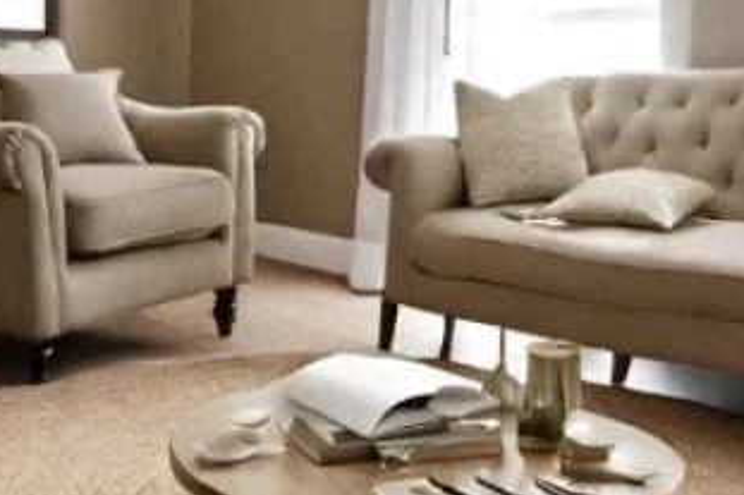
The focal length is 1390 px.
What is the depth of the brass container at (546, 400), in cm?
230.5
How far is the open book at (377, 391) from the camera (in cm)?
226.4
